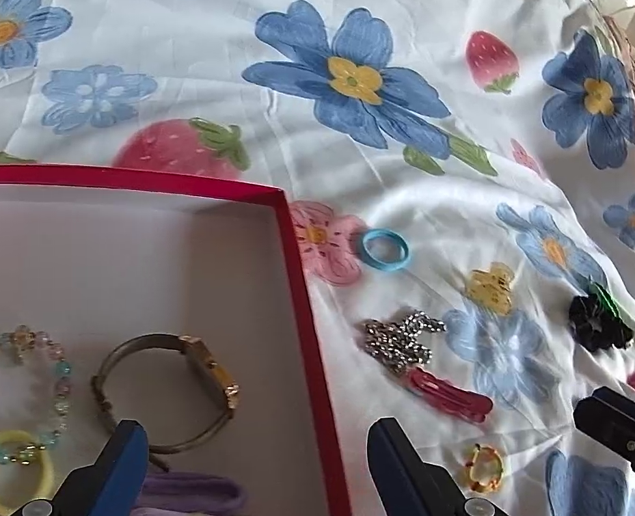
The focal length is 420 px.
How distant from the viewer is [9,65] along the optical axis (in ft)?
1.051

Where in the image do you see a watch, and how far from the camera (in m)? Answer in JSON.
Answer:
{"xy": [176, 389], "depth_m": 0.181}

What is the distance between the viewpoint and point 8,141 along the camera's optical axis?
0.927ft

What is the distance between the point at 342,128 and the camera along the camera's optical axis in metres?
0.437

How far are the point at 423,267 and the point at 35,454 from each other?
287mm

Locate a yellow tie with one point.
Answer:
(11, 473)

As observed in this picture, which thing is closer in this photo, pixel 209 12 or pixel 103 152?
pixel 103 152

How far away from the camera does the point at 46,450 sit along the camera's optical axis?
0.136 m

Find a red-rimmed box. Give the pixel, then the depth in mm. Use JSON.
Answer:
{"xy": [312, 356], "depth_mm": 197}

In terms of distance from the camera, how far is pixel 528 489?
0.674ft

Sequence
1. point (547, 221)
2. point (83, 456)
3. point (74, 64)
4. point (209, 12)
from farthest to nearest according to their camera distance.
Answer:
point (547, 221) → point (209, 12) → point (74, 64) → point (83, 456)

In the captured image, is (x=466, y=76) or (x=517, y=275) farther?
(x=466, y=76)

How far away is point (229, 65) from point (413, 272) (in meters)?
0.314

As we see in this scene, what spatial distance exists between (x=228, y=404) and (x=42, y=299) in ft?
0.371

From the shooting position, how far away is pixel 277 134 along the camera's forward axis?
382 mm

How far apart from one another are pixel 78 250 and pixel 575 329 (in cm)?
41.4

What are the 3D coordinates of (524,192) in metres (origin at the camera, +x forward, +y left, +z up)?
(0.529, -0.286, 0.097)

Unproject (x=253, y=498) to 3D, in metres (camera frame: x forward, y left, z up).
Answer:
(0.159, 0.026, -0.103)

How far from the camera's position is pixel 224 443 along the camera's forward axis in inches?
6.79

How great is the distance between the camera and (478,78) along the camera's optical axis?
619mm

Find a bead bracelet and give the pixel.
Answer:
[16,384]
